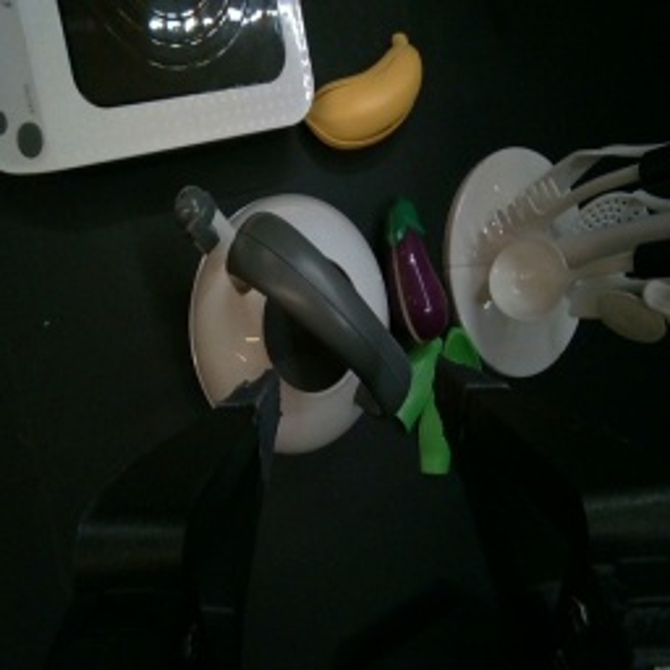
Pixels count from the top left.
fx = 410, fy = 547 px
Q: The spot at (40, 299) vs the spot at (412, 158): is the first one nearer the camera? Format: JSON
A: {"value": true}
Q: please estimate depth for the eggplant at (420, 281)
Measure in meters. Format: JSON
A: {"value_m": 0.294}
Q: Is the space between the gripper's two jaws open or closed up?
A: Open
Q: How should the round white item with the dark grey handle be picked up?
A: Grip it by the grey handle
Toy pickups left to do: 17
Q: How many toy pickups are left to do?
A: 17 pickups
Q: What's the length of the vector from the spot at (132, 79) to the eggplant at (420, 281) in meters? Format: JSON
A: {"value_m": 0.206}
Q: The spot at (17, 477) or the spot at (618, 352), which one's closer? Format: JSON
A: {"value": "spot at (17, 477)"}
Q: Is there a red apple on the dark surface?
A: No, there is no red apple in view.
